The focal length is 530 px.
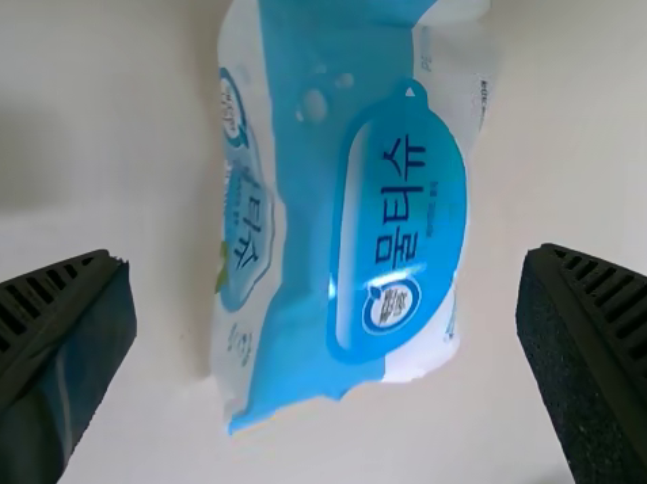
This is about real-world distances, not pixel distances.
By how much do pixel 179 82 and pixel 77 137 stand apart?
0.03m

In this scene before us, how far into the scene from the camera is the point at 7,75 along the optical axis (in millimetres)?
135

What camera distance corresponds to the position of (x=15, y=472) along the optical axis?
0.259 feet

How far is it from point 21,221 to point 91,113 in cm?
3.5

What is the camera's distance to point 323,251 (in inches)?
4.88

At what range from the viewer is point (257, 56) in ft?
0.38

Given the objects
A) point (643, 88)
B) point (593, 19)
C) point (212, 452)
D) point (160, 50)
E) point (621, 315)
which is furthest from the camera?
point (643, 88)

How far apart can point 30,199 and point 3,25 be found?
0.04 meters

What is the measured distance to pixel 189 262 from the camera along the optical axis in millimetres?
172

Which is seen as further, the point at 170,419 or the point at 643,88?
the point at 643,88

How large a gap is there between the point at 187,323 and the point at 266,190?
7.3 cm

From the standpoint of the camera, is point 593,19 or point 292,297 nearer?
point 292,297

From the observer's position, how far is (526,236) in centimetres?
23.9

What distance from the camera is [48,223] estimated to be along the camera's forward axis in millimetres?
150

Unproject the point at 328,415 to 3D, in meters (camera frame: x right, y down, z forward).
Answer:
(0.003, 0.070, 0.218)

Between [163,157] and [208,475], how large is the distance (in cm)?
11.8

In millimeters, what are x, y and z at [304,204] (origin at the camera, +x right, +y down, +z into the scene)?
(-4, -9, 120)

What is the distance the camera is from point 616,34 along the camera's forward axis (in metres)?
0.23

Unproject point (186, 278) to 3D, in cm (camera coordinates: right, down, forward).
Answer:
(-4.3, 1.2, 17.3)

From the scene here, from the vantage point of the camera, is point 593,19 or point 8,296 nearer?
point 8,296

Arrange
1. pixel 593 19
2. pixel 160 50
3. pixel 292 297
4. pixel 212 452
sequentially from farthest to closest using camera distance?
pixel 593 19
pixel 212 452
pixel 160 50
pixel 292 297

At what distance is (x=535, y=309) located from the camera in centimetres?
10.4

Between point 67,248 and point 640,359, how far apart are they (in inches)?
5.67
